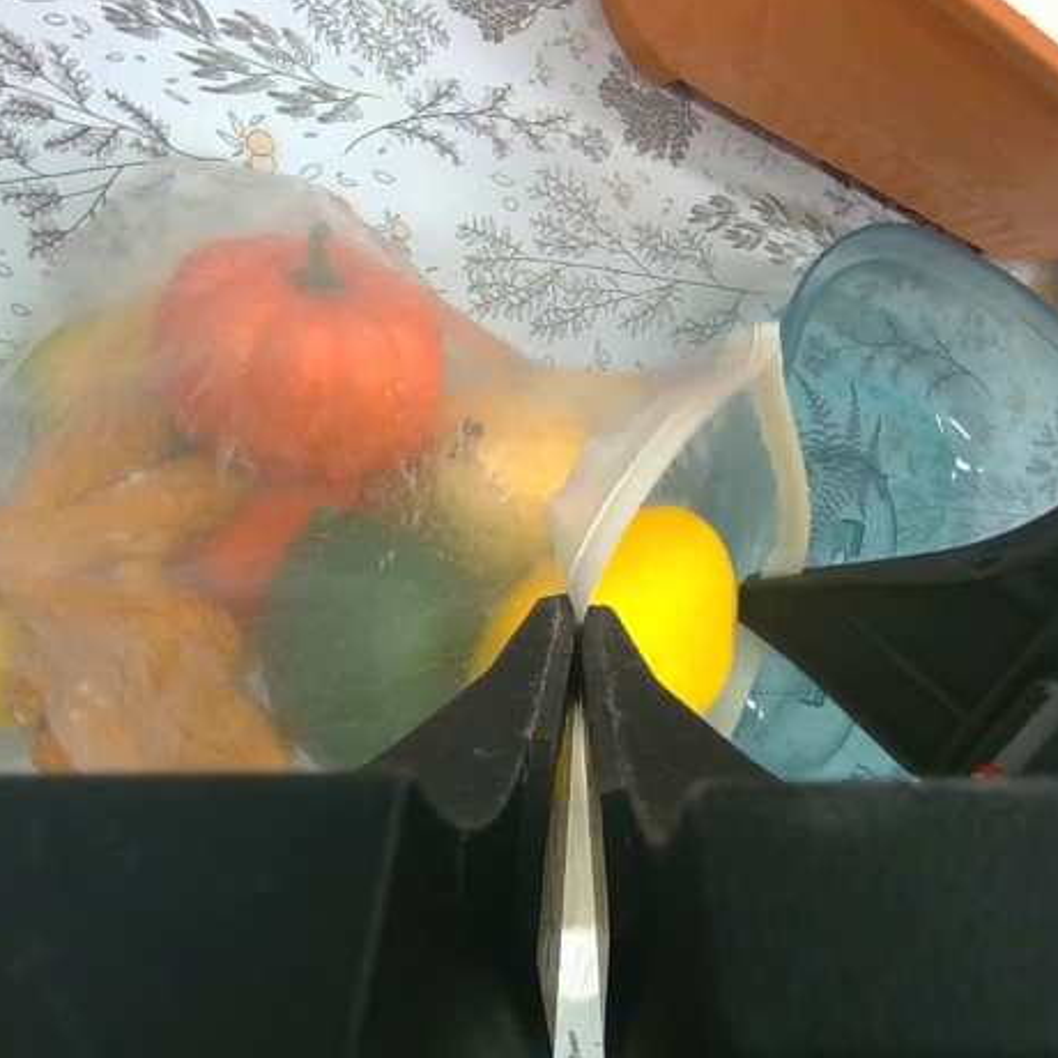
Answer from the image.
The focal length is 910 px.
* **camera range to the blue dish (centimetres):** 55
* **the orange pumpkin at (297,346) span across (centimetres):** 8
